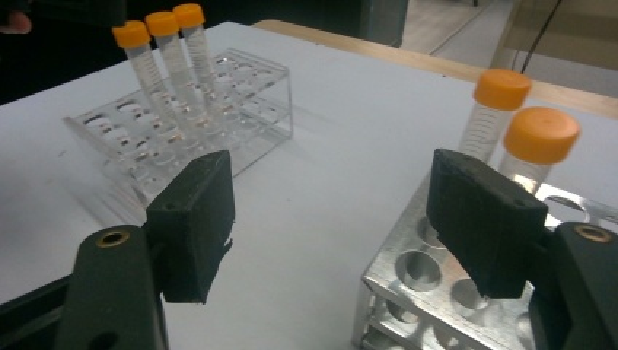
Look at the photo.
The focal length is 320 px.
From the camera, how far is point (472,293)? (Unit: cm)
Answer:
12.3 centimeters
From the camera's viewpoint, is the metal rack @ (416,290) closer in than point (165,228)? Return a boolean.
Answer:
false
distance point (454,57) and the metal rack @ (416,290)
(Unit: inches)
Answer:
91.7 inches
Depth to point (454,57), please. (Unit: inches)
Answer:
82.5 inches
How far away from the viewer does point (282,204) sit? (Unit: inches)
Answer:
10.0 inches
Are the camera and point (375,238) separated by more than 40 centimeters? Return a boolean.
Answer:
false
